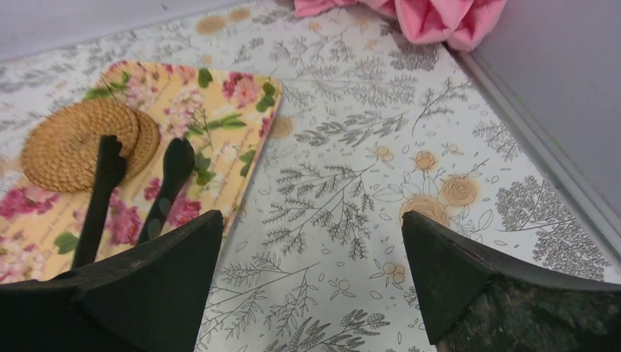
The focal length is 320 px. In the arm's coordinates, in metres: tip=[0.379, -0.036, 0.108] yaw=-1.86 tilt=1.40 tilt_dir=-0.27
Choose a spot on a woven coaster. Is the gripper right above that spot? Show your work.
Woven coaster: at (61, 147)
Spot straight below the gripper: (324, 274)
Gap right in the picture ≈ -0.249 m
Gap up in the picture ≈ 0.118 m
Picture right, in the arm's axes = (cos(yaw), sin(yaw)) = (cos(-1.86), sin(-1.86)) = (-0.285, -0.958)
Picture up, in the arm's axes = (-sin(yaw), cos(yaw)) = (0.958, -0.285)
Move = gap right × picture right + gap up × picture up = -0.249 × (-0.285, -0.958) + 0.118 × (0.958, -0.285) = (0.184, 0.205) m
Target = tip + move = (0.379, -0.036) + (0.184, 0.205) = (0.563, 0.169) m
Distance to move = √(0.184² + 0.205²) = 0.275 m
Lined up (within 0.02 m)? 0.275 ≥ 0.02, so no
